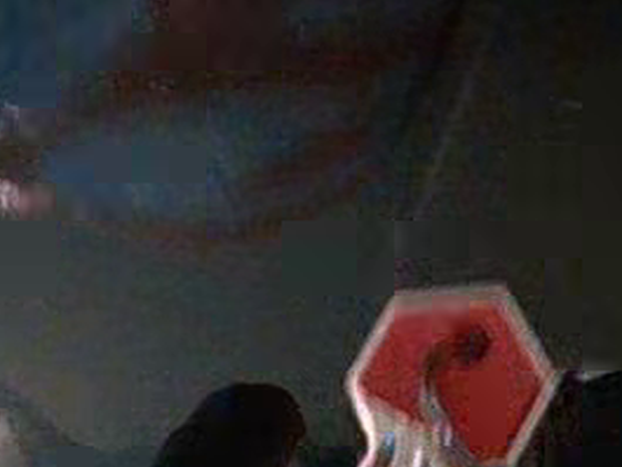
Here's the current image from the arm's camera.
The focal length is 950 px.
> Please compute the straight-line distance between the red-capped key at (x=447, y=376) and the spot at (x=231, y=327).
It's about 0.037 m.
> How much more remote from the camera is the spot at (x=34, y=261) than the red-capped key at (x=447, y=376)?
Something like 0.031 m.
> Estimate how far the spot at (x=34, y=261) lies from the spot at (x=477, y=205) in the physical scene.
About 0.061 m.
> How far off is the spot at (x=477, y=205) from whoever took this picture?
It's about 0.133 m away.
